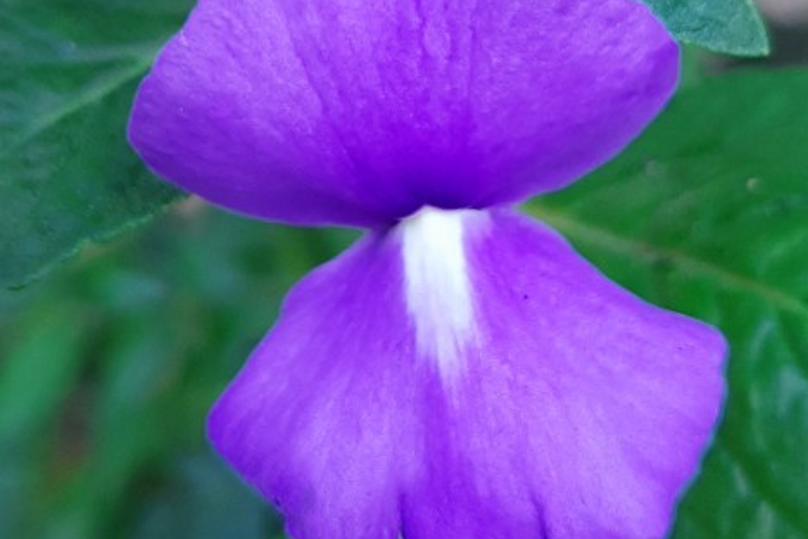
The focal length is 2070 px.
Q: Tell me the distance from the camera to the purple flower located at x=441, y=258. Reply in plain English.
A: Looks like 102 mm.
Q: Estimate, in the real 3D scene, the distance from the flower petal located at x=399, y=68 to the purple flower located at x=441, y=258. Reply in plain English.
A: Just about 13 mm.
